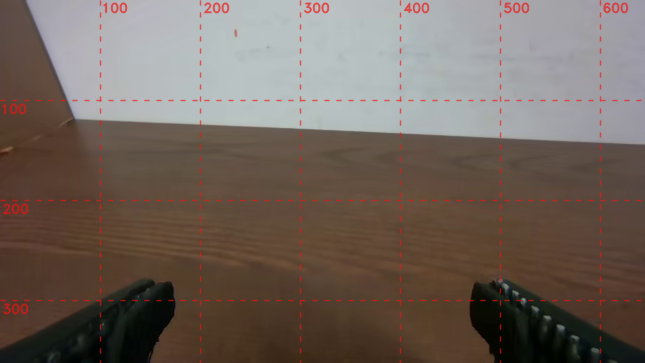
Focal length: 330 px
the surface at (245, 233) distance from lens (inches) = 14.8
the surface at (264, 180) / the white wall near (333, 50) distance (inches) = 10.1
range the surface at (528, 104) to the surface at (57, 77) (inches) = 34.3
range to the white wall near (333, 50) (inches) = 21.9
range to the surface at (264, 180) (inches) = 18.5
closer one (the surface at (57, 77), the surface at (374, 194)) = surface at (374, 194)
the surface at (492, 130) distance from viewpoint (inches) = 23.8
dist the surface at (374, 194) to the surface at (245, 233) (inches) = 7.0
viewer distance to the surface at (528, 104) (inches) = 22.6
